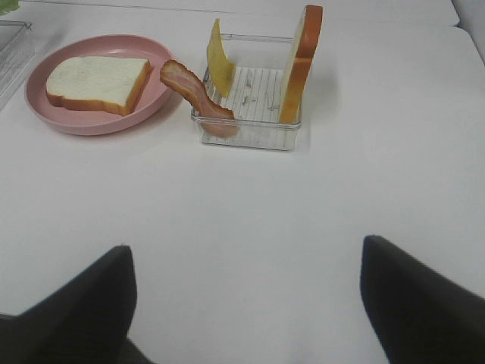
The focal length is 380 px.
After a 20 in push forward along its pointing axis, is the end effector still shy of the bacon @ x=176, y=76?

Nope

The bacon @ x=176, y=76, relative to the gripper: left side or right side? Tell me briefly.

For alignment with the bacon @ x=176, y=76, the direction of travel is left.

